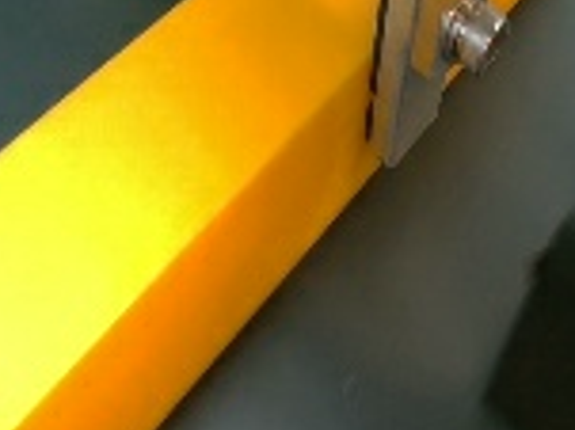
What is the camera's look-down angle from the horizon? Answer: 56°
